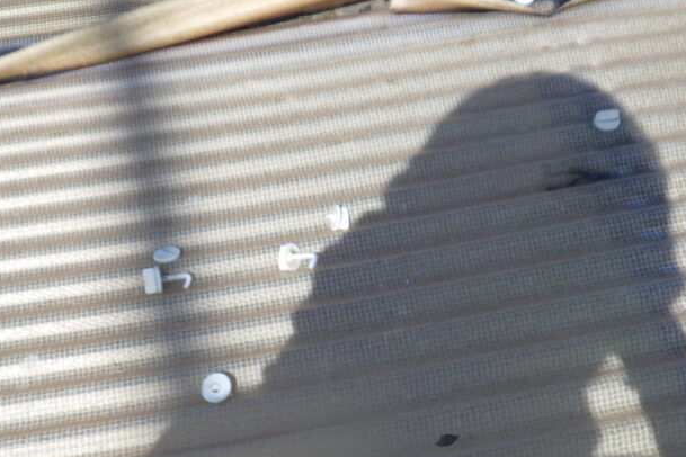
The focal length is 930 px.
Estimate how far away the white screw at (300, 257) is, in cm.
66.3
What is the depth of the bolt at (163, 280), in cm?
66.1
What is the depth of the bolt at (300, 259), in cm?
66.3
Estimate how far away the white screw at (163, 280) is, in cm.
66.1
